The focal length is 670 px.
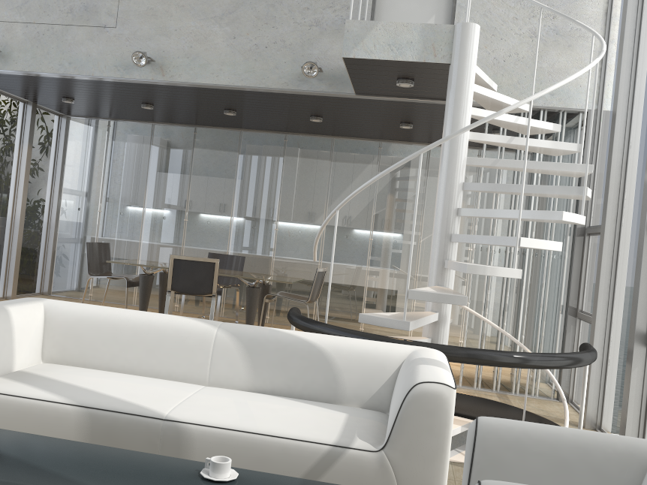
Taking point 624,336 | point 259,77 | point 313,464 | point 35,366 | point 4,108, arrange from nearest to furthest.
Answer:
1. point 313,464
2. point 35,366
3. point 624,336
4. point 259,77
5. point 4,108

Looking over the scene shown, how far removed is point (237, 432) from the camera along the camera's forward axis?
3016mm

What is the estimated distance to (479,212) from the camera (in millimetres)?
4900

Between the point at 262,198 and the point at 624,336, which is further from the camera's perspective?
the point at 262,198

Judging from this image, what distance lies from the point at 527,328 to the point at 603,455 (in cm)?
460

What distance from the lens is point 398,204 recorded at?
915 centimetres

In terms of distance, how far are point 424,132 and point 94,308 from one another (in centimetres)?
531

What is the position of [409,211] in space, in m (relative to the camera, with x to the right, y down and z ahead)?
(1.17, -0.43, 9.14)

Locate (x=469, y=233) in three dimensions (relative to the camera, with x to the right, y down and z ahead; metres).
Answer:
(1.95, -0.12, 8.99)

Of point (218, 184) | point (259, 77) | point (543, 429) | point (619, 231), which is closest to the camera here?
point (543, 429)

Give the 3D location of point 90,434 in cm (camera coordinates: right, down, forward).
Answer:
(-109, 89, 309)

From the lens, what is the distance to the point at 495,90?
5.99m

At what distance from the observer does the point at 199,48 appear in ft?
21.9

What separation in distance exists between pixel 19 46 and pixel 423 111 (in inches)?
171

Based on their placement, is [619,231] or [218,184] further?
[218,184]

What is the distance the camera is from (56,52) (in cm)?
687

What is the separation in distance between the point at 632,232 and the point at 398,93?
2420mm

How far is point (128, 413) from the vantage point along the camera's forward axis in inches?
122

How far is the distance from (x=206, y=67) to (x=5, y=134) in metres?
3.53

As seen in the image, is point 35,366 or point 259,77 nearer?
point 35,366

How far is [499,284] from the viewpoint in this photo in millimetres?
6493

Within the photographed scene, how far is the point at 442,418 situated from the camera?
2885mm

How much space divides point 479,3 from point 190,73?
2.91m
